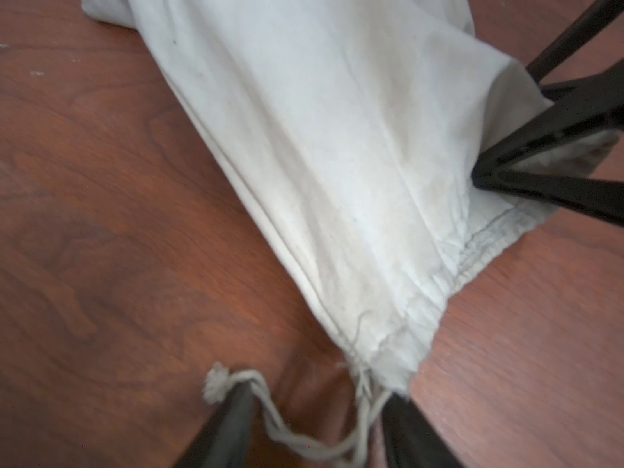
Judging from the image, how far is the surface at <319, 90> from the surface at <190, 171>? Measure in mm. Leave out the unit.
72
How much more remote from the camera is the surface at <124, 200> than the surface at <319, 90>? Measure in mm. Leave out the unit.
21
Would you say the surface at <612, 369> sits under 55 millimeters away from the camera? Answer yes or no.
No
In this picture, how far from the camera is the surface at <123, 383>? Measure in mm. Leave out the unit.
98
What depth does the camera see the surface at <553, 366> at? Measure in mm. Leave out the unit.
110
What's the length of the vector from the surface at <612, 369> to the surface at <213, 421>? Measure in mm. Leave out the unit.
165
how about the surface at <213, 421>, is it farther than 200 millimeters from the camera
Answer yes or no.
No
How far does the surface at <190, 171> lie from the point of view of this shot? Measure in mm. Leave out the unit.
130
